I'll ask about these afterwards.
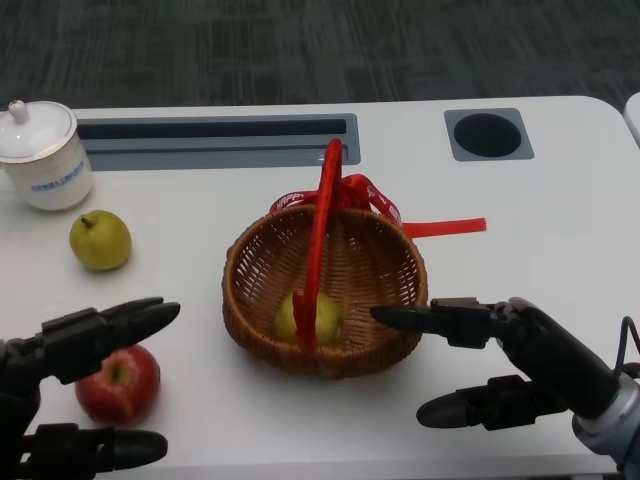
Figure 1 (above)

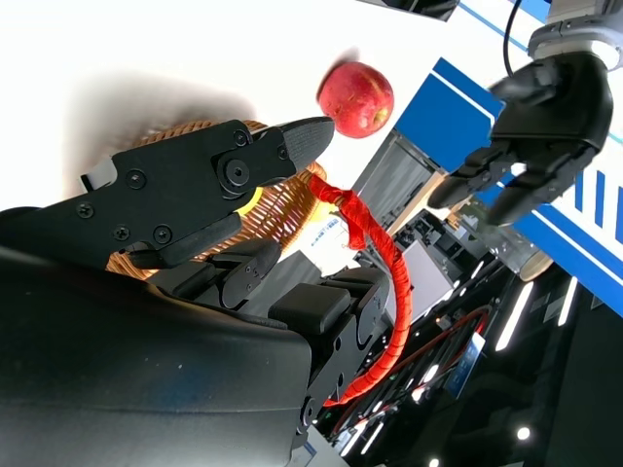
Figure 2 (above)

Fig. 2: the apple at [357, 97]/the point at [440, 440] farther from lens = point at [440, 440]
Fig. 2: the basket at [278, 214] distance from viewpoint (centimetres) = 35.6
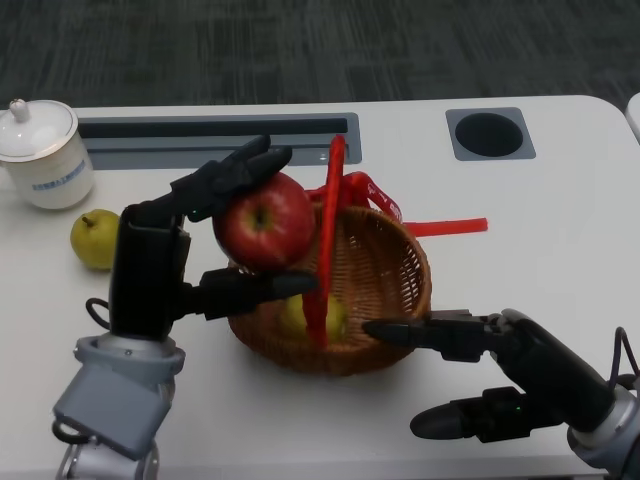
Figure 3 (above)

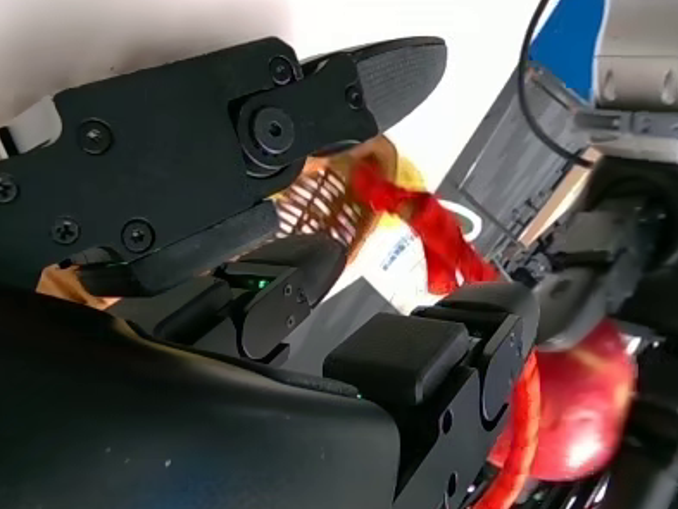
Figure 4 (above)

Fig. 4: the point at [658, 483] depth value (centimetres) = 28.5
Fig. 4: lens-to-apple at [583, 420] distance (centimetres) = 27.1
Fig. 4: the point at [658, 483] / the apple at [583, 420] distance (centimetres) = 5.2
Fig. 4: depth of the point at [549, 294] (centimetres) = 26.6
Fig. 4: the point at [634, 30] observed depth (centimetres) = 28.5
